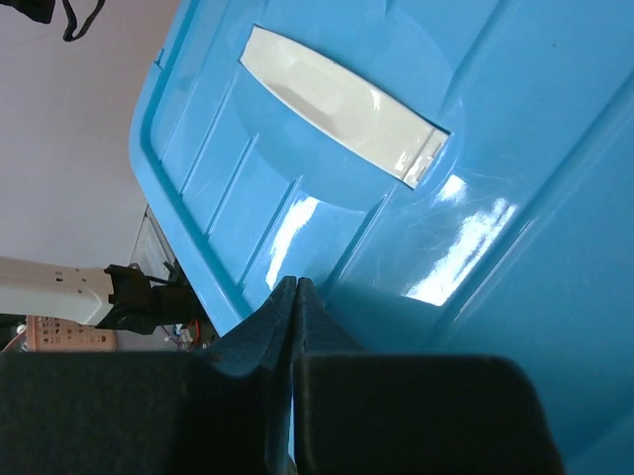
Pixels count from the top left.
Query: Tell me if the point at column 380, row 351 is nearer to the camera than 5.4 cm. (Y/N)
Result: N
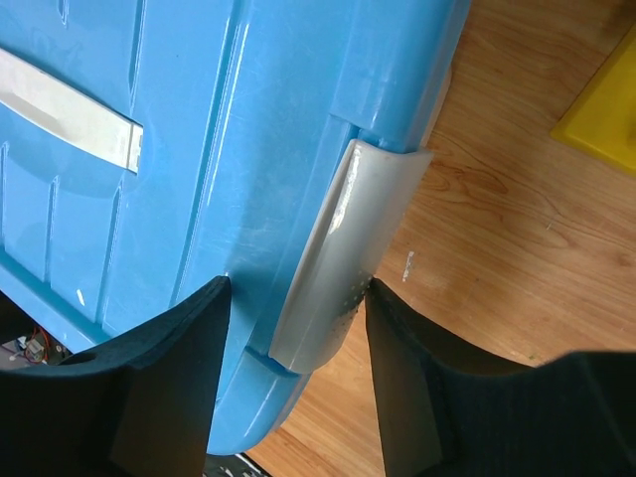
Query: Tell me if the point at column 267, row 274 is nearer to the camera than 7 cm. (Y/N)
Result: N
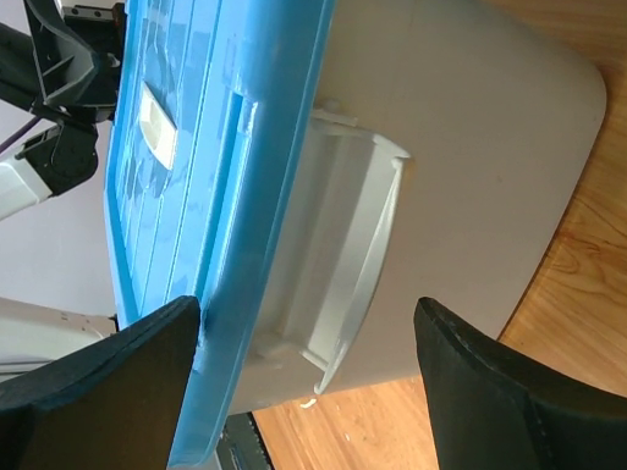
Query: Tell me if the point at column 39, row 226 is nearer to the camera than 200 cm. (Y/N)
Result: Y
